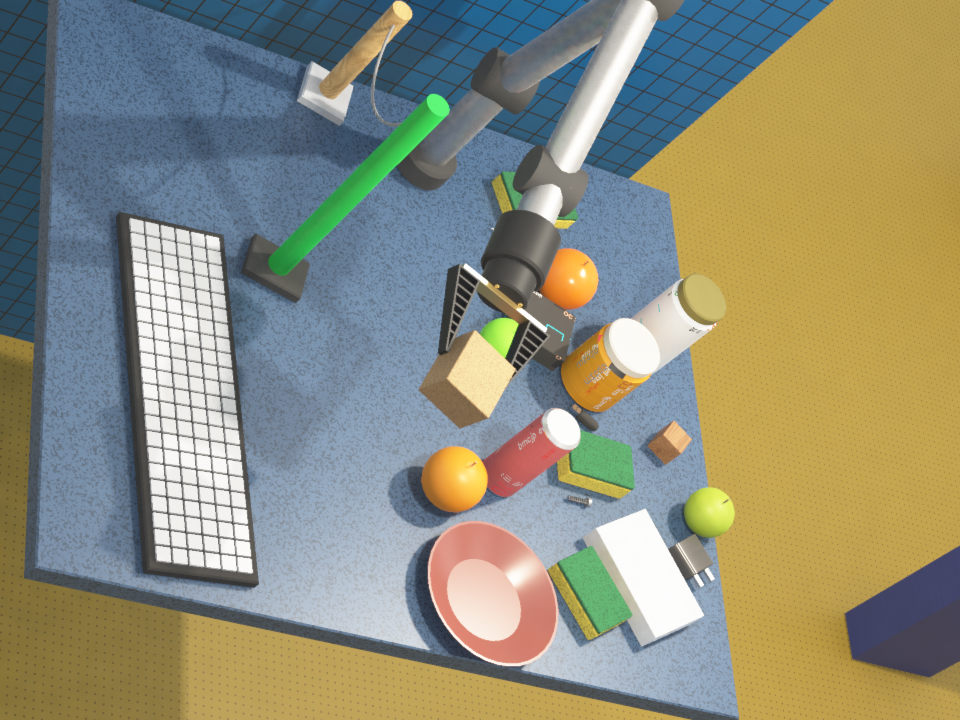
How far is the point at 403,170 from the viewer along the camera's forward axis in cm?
283.9

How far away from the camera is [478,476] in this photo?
8.474ft

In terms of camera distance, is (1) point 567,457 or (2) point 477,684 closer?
(1) point 567,457

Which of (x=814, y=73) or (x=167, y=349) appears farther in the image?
(x=814, y=73)

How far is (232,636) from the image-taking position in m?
3.458

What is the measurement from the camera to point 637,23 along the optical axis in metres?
2.456

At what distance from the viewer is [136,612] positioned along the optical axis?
338.1cm

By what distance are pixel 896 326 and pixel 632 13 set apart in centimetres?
244.8

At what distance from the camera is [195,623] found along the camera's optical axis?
3.431 meters

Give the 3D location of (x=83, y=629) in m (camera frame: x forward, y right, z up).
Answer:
(3.316, -0.572, -0.388)

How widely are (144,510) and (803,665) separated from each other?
2032 mm

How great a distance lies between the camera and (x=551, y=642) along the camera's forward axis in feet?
8.482

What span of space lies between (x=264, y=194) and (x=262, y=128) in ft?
0.317

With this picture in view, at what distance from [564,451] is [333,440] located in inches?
10.25

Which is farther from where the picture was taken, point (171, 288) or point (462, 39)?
point (462, 39)

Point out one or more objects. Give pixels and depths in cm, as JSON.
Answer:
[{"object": "plate", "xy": [493, 593], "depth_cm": 259.8}, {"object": "cube", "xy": [669, 442], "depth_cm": 284.4}]

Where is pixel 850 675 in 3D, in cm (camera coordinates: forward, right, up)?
(419.1, 67.5, -57.5)

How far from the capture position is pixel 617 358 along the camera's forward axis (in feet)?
9.050
